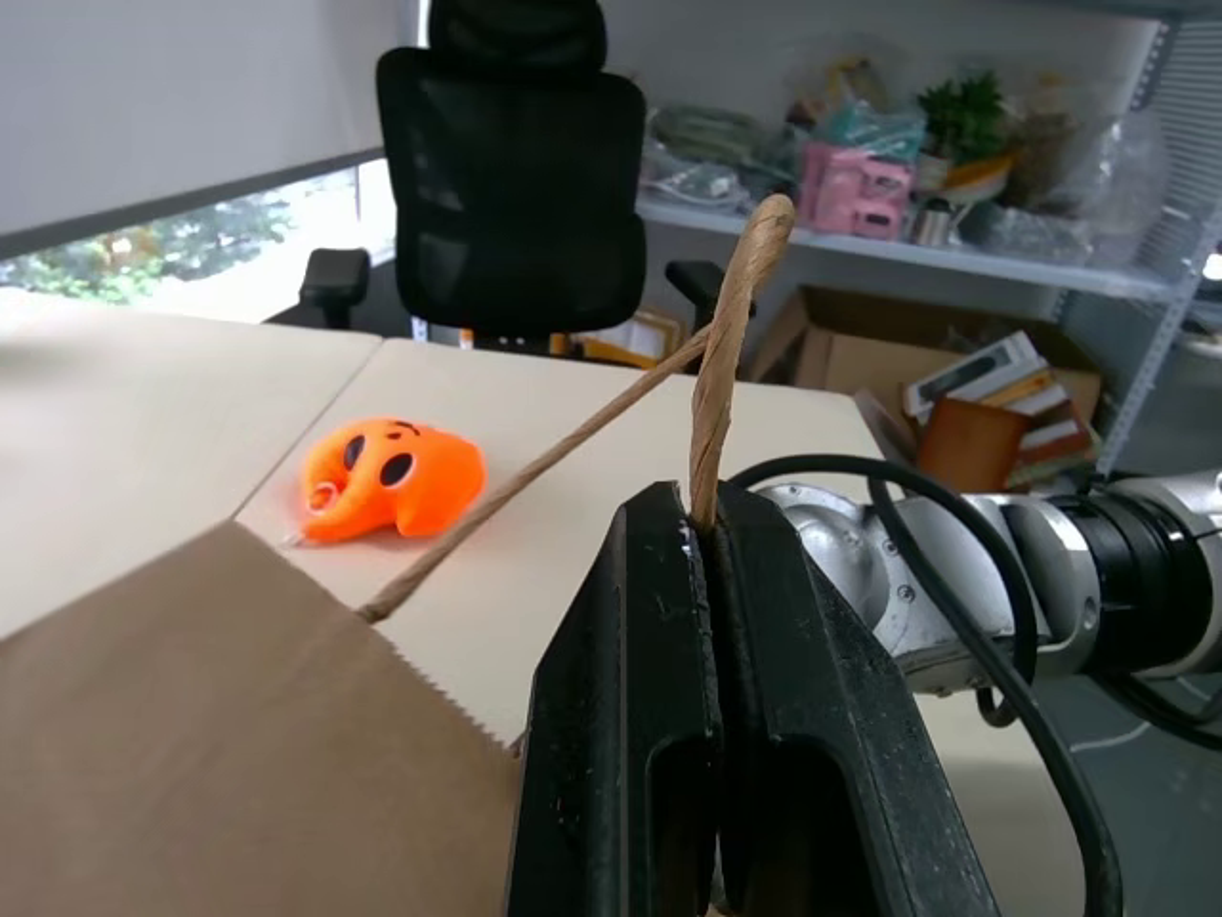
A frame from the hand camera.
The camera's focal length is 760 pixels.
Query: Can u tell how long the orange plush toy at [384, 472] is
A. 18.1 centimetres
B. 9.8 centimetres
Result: B
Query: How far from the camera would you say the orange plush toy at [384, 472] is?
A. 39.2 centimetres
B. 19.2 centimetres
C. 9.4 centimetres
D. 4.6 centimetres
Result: A
